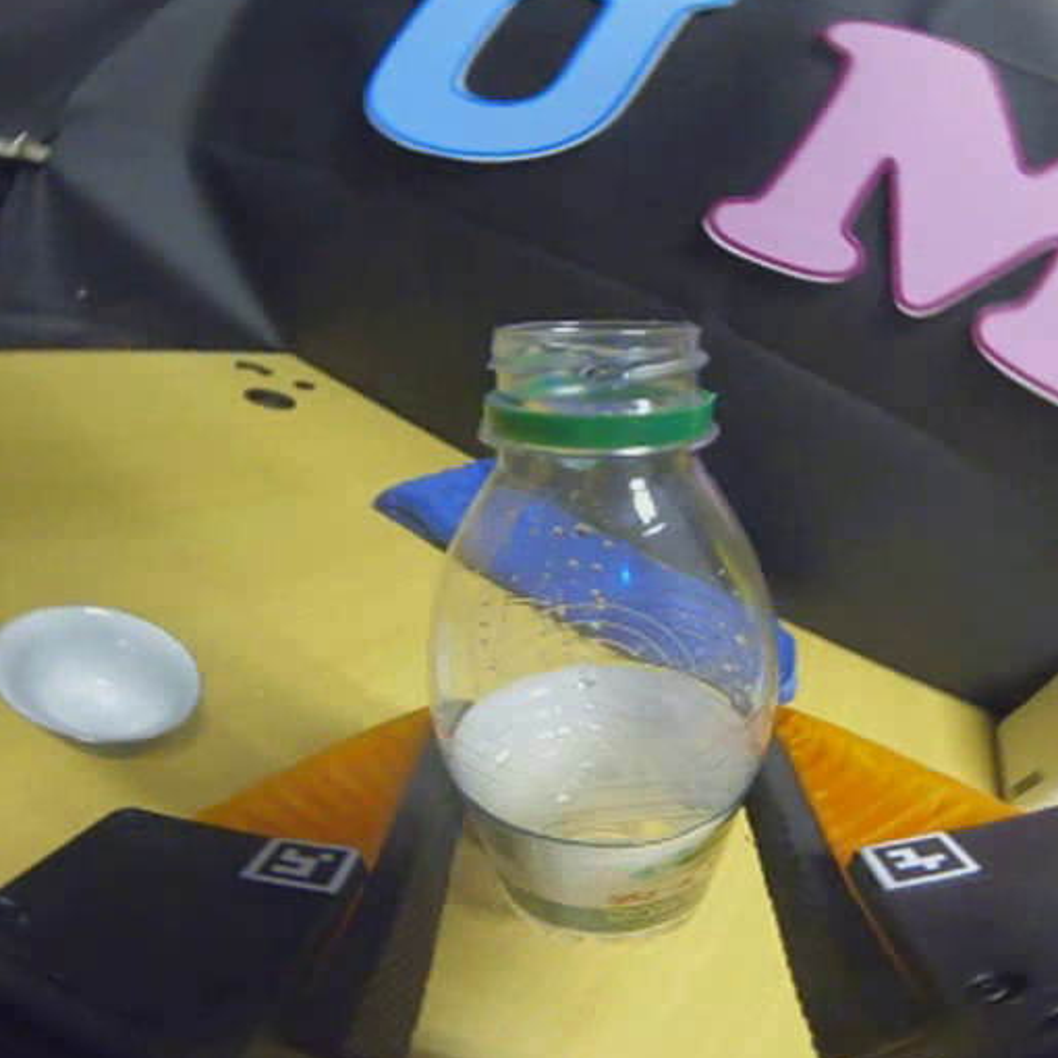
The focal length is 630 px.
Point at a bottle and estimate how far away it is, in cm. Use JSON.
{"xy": [608, 629], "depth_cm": 9.7}
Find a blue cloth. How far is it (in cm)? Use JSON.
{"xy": [424, 505], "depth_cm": 45.9}
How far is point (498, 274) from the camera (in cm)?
51.1
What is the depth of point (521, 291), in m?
0.51
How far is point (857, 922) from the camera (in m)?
0.06
